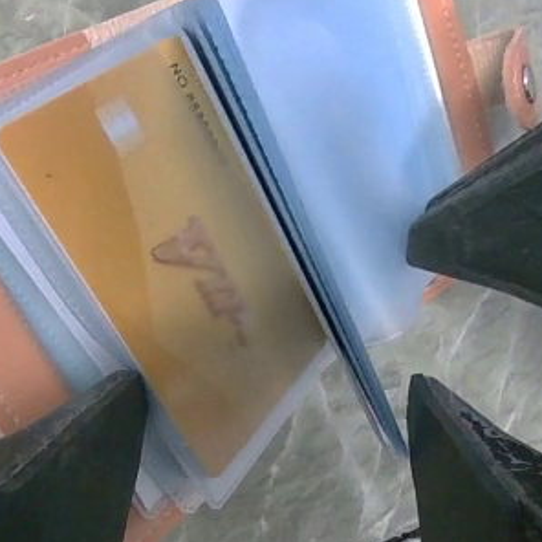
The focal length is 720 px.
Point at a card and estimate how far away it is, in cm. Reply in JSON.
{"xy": [156, 215], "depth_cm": 16.0}
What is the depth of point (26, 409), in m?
0.170
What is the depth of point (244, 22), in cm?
16.3
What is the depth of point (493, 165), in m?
0.187
